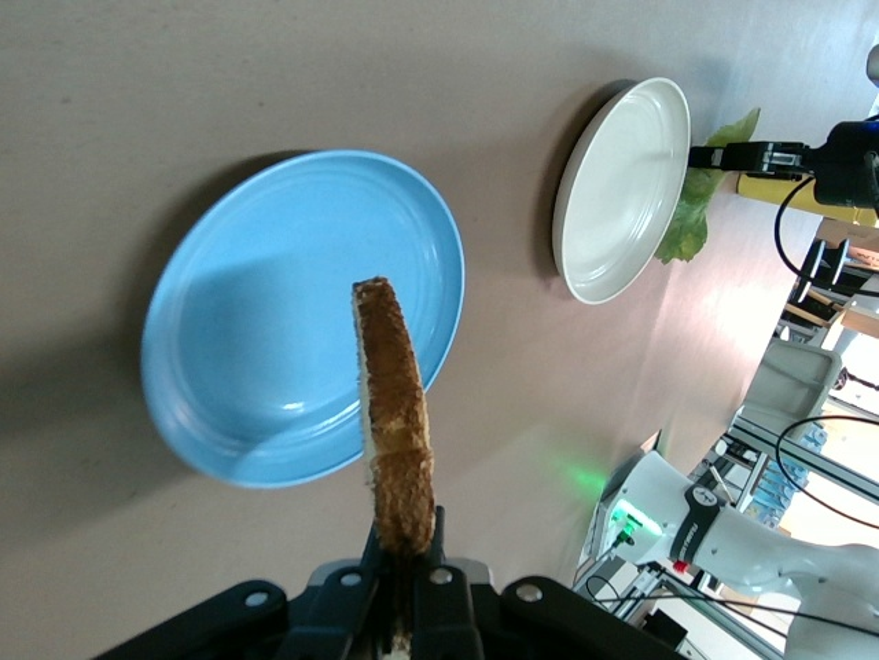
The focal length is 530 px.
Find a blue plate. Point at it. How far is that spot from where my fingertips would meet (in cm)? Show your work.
Where the fingertips would meet: at (410, 537), depth ≈ 16.4 cm
Blue plate: at (249, 358), depth ≈ 28.8 cm
Forward = object depth - fingertip depth = 28.8 - 16.4 = 12.4 cm
Right of the fingertips ≈ -9.5 cm
Down from the fingertips ≈ -5.0 cm
Distance = sqrt(forward^2 + right^2 + down^2) = sqrt(12.4^2 + (-9.5)^2 + (-5.0)^2) = 16.4 cm
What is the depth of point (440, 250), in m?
0.344
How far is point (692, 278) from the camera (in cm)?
74.8
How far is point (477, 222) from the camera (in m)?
0.383
